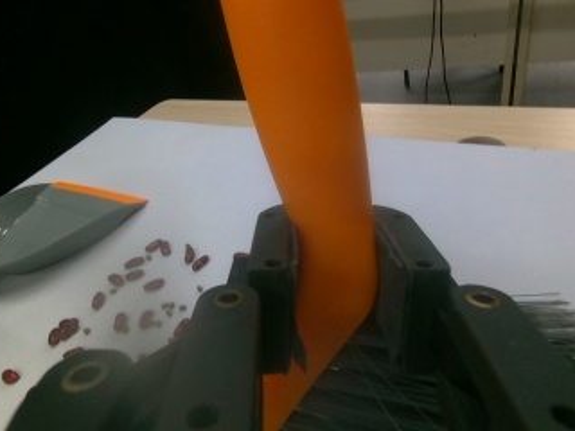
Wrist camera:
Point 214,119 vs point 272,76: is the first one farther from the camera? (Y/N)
Y

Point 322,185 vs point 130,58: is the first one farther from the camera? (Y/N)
N

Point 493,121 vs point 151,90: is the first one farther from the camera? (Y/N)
N

